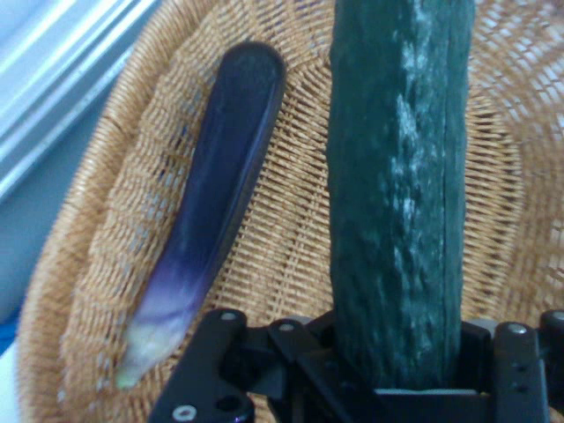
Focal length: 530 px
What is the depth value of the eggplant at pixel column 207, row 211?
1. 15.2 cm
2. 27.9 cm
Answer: 2
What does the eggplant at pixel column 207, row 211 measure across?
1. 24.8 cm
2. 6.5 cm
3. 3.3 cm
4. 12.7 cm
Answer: 3
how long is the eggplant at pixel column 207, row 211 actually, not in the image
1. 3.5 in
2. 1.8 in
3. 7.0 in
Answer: 3
